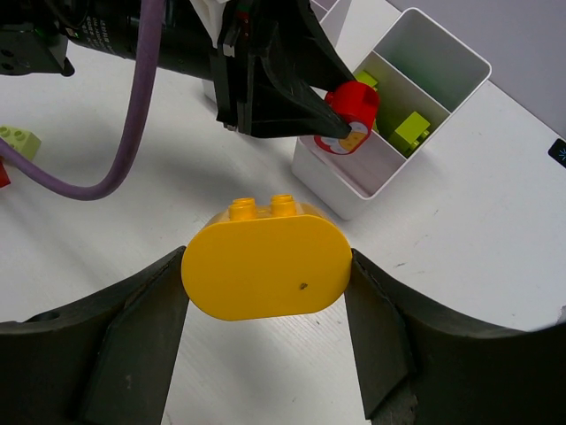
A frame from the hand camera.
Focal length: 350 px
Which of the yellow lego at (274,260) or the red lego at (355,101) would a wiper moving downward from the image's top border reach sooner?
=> The red lego
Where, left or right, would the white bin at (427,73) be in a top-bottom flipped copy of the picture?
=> Right
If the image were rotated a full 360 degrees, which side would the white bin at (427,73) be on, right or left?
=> Right
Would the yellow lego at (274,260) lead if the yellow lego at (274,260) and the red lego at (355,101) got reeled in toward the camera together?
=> Yes
